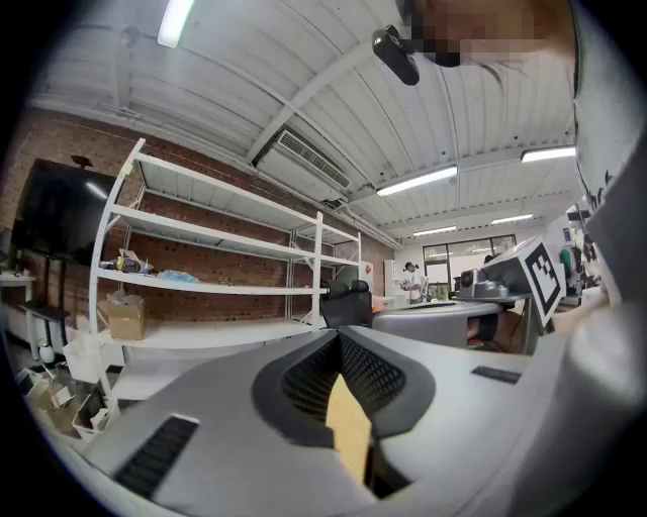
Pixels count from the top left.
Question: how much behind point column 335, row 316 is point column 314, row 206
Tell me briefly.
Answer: The gap is 1.32 metres.

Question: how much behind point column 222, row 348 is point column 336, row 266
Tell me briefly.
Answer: The gap is 1.30 metres.

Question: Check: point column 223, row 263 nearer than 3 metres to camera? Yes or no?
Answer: Yes.

